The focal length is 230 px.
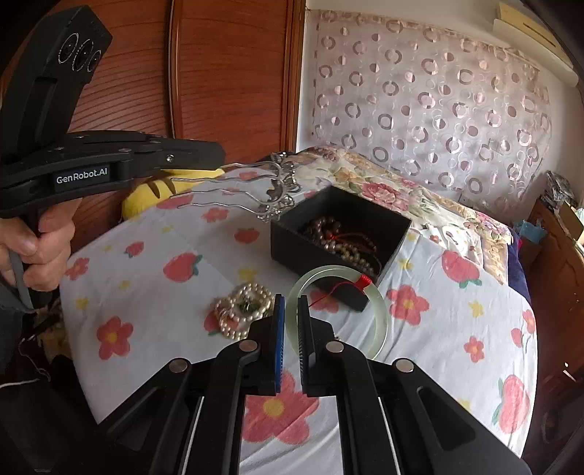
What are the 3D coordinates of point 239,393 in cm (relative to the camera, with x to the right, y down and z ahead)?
(-1.6, 4.6, 5.9)

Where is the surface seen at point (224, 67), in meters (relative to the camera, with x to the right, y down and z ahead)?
(-0.290, -0.782, 0.722)

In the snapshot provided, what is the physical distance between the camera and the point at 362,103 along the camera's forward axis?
1.66 metres

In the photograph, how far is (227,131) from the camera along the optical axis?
93.7 centimetres

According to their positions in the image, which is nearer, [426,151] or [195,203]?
[195,203]

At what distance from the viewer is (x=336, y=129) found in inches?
77.25

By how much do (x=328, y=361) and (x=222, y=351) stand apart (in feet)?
0.13

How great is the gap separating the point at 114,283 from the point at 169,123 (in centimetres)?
76.5

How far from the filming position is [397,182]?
46.26 inches

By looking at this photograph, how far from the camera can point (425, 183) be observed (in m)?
1.73

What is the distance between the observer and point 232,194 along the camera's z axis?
0.40 m

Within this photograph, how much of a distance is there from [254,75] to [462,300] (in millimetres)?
1191

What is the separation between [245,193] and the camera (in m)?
0.41

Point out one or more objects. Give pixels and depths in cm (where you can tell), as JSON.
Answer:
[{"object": "wooden wardrobe", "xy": [226, 73], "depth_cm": 75.2}, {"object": "pearl bracelet", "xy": [243, 307]}, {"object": "pale green jade bangle", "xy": [380, 311]}, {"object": "box", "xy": [296, 249], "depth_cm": 23.5}]

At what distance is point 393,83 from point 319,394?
213.5 centimetres

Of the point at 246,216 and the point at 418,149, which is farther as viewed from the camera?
the point at 418,149

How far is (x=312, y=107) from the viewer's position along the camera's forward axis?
1.97 meters

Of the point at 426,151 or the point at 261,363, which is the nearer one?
the point at 261,363
